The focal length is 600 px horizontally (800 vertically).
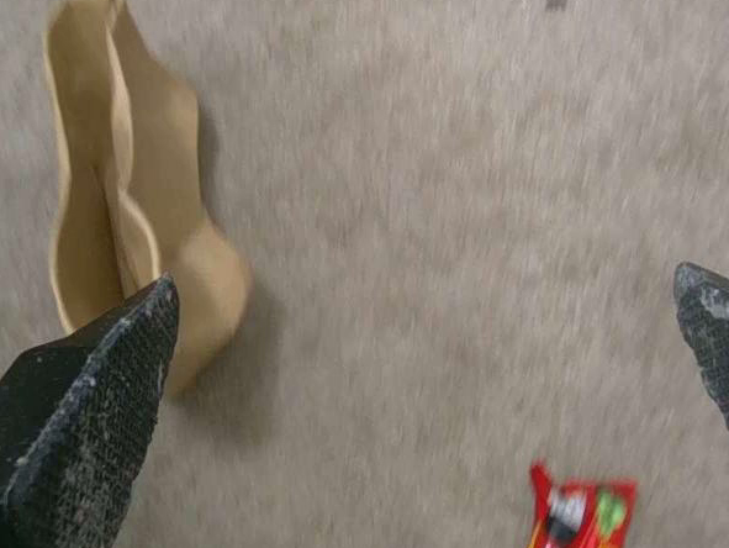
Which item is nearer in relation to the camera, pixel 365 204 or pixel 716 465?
pixel 716 465

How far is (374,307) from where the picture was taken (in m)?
0.31

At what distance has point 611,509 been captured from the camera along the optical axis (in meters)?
0.24

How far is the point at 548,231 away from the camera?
0.31 meters

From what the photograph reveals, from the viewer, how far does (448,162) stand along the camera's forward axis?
0.34m

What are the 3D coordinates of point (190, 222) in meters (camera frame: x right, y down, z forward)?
(-0.091, -0.020, 0.315)

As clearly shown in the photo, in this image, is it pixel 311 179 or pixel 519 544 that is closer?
pixel 519 544

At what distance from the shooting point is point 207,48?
414mm

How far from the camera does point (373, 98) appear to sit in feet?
1.23

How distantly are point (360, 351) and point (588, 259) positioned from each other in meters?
0.12

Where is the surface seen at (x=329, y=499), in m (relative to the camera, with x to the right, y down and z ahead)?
(-0.016, 0.077, 0.271)

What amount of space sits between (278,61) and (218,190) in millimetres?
85

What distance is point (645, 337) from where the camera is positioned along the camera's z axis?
0.922 ft

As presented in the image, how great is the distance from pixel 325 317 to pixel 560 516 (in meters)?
0.14

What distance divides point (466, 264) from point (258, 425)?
0.12 metres

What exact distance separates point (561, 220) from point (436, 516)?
136 millimetres

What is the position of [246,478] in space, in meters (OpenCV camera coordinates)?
(-0.055, 0.072, 0.280)

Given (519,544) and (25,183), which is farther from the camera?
(25,183)

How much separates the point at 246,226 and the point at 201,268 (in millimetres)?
54

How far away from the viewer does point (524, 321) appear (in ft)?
0.96

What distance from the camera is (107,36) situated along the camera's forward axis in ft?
1.05
